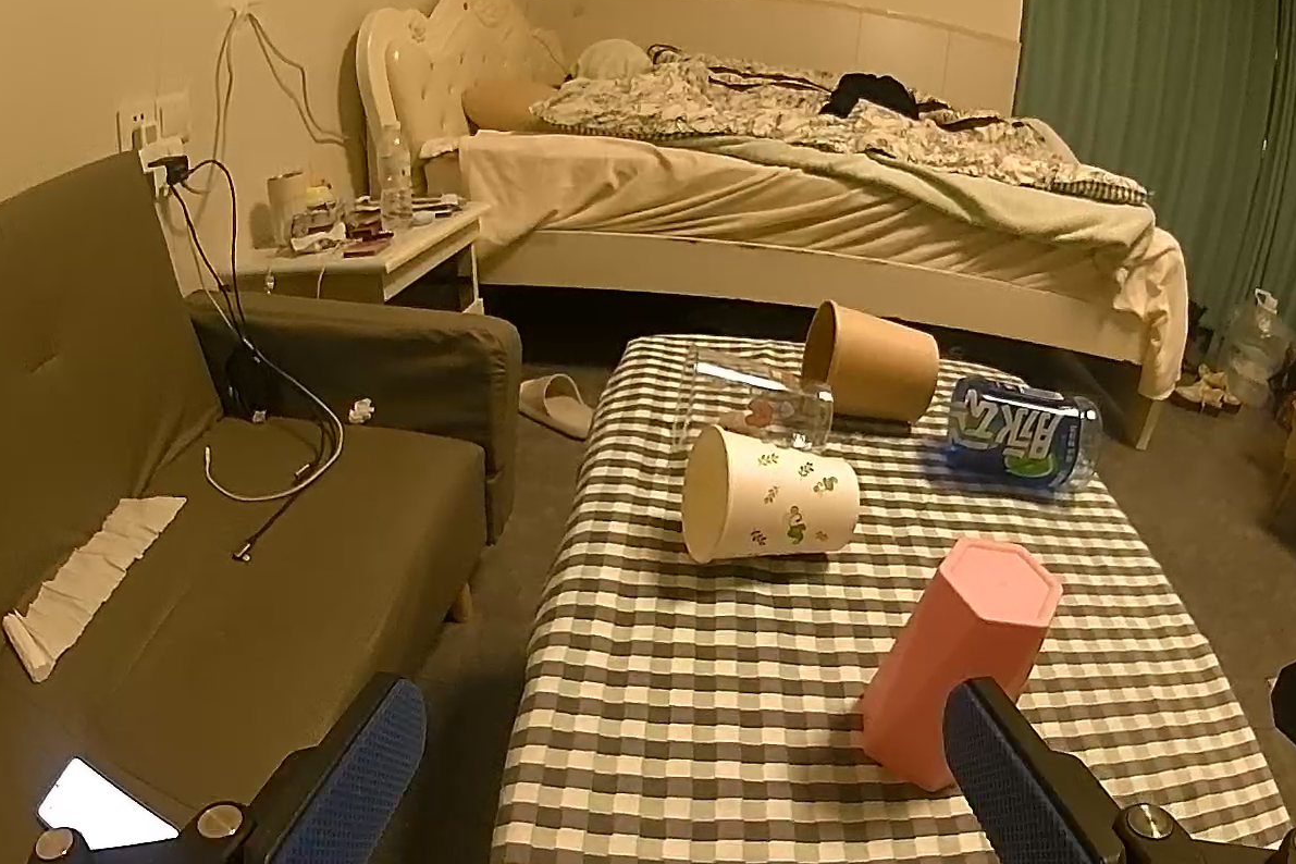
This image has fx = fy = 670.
* **width across the brown paper cup seen at (879,366):** 74mm
* **depth reading for the brown paper cup seen at (879,366):** 461mm
